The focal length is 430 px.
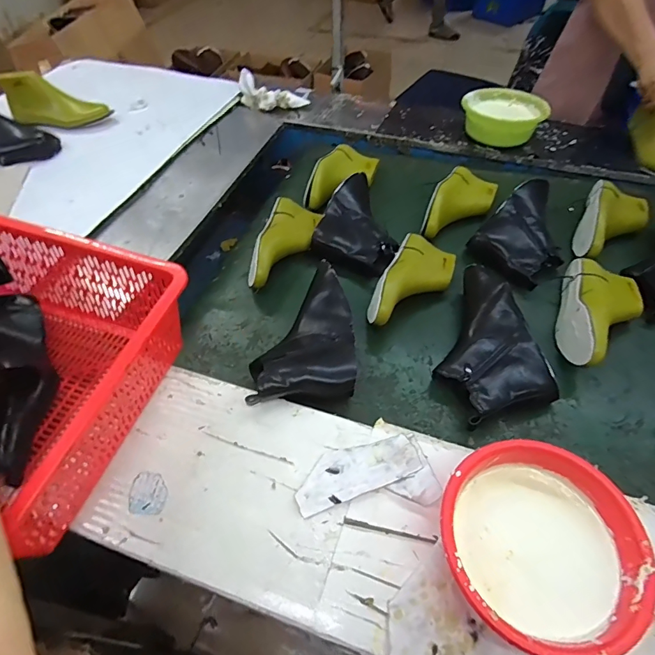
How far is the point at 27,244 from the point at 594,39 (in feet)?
4.150

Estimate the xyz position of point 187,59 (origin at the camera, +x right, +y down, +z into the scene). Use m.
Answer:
(-0.770, -1.475, 2.339)

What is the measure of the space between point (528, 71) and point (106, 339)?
1.234m

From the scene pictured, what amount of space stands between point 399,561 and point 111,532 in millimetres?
332

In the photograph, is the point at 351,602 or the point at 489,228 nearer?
the point at 351,602

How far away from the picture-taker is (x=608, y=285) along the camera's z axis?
26.84 inches

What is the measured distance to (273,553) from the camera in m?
0.478

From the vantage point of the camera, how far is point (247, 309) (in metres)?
0.754

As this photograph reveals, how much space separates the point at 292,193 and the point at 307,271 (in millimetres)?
339

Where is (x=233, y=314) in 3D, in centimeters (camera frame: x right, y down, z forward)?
(-16.4, -2.3, 74.5)

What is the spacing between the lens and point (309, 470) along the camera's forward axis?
0.527m

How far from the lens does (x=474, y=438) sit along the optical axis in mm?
590

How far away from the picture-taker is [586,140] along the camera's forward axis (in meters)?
1.057

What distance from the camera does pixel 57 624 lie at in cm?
66.8

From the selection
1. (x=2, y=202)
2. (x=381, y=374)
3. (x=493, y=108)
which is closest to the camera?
(x=381, y=374)

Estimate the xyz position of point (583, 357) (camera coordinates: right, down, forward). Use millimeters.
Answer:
(367, 42, 609)

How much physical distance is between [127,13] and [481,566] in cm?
232.4

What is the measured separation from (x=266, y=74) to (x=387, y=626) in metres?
2.488

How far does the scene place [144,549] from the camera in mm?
482

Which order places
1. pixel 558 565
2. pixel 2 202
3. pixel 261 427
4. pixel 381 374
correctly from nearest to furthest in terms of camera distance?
pixel 558 565 → pixel 261 427 → pixel 381 374 → pixel 2 202

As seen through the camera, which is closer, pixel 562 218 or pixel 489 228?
pixel 489 228

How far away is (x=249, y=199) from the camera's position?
1246mm

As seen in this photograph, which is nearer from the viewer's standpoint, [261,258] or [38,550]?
[38,550]
